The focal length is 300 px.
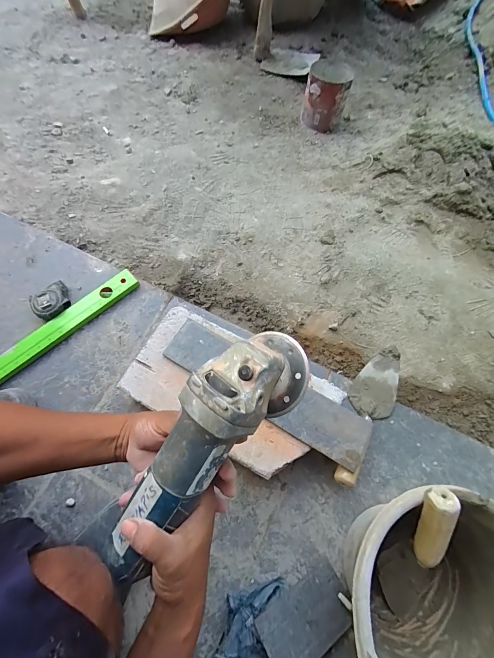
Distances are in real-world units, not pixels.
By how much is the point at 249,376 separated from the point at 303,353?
8.4cm

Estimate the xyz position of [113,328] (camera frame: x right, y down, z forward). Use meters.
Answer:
(-0.304, -0.001, 0.673)

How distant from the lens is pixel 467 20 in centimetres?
138.5

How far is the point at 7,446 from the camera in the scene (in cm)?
31.0

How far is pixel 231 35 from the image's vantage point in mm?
1419

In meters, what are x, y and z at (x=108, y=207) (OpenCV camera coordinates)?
(-0.398, -0.349, 0.849)

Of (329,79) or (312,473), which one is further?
(329,79)

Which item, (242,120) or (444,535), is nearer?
(444,535)

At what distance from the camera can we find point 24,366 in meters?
0.63

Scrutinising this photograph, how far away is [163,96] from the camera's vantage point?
3.961 feet

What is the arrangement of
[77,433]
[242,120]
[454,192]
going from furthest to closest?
[242,120]
[454,192]
[77,433]

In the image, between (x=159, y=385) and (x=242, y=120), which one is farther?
(x=242, y=120)

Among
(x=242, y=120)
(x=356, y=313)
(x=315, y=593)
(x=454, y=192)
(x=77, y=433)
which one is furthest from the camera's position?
(x=242, y=120)

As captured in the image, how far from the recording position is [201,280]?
2.678 ft

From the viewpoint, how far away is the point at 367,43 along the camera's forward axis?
1461 mm

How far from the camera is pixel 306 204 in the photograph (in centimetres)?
94.9

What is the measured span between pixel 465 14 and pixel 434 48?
19.3 cm

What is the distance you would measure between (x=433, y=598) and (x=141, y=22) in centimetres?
242.1

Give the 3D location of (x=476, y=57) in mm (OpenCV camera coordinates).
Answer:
(1041, -1234, 1342)

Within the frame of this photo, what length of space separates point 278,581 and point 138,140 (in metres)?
1.29

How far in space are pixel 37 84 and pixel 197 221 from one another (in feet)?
3.51

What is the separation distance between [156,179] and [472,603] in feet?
3.90

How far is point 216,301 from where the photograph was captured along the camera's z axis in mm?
810
